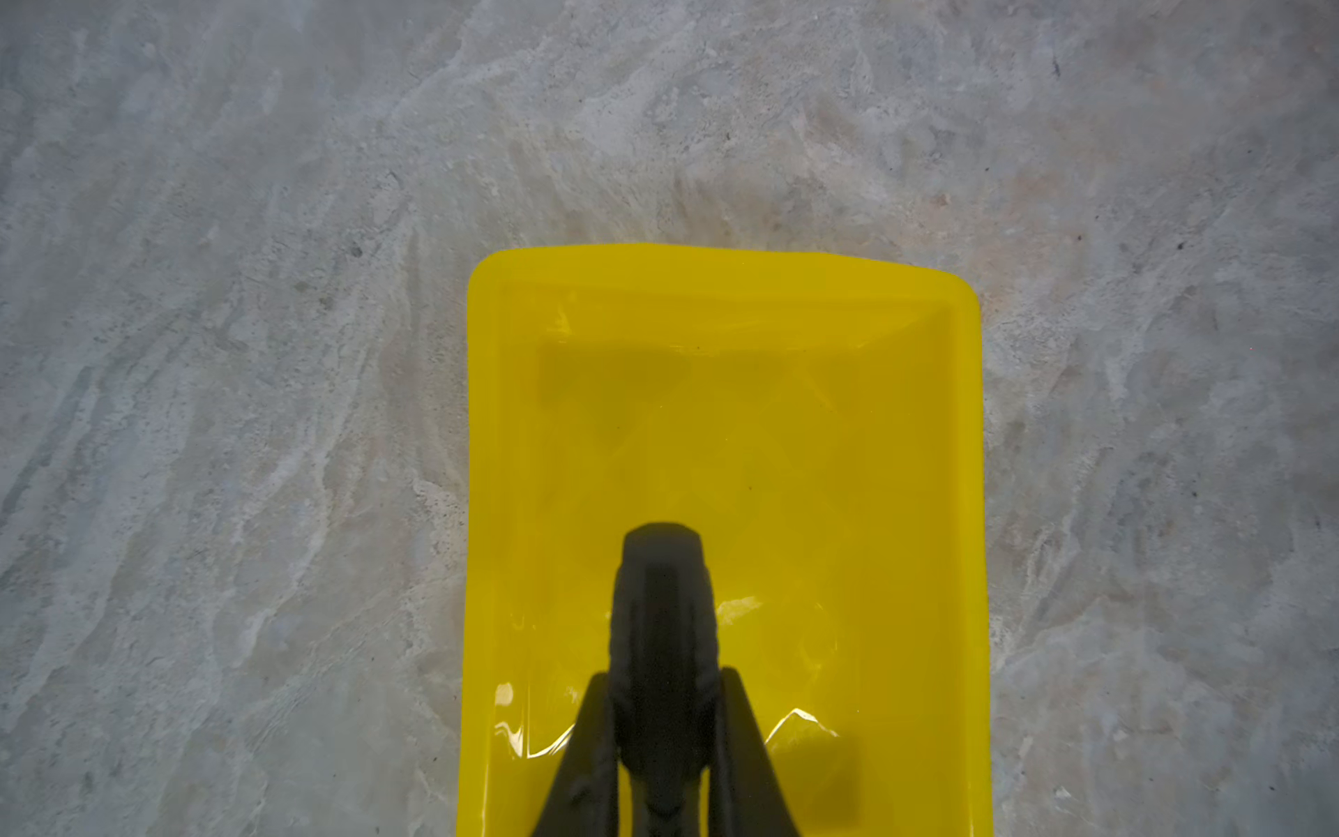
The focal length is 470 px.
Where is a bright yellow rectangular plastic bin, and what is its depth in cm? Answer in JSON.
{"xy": [750, 396], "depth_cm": 22.9}
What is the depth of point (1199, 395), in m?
0.260
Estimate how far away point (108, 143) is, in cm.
21.4
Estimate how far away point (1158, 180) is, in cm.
26.5
